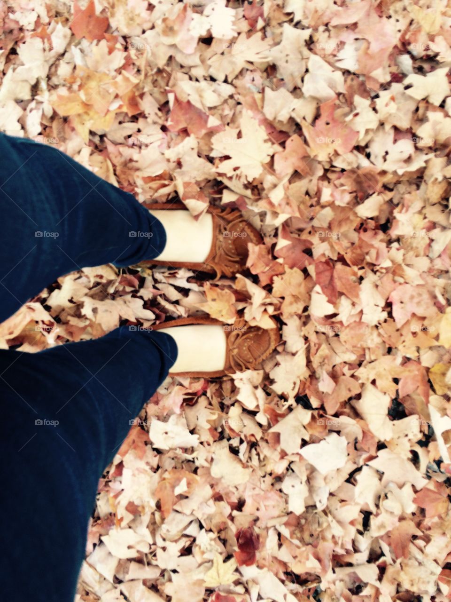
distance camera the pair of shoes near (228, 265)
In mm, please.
856 mm
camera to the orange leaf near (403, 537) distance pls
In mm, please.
806 mm
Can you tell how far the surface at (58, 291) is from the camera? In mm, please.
865 mm
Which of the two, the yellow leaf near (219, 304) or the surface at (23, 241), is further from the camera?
The yellow leaf near (219, 304)
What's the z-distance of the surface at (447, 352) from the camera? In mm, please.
816 mm
